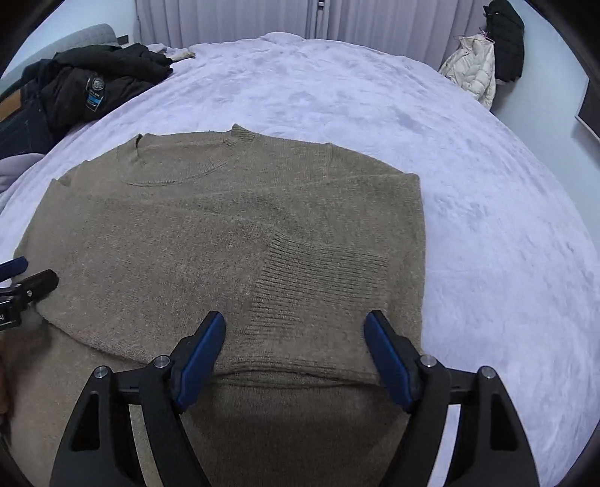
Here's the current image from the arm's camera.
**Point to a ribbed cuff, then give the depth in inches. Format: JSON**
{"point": [311, 277], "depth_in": 5.2}

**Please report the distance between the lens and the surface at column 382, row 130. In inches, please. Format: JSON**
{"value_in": 9.0}

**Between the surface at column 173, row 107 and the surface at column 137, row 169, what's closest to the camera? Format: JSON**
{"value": "surface at column 137, row 169"}

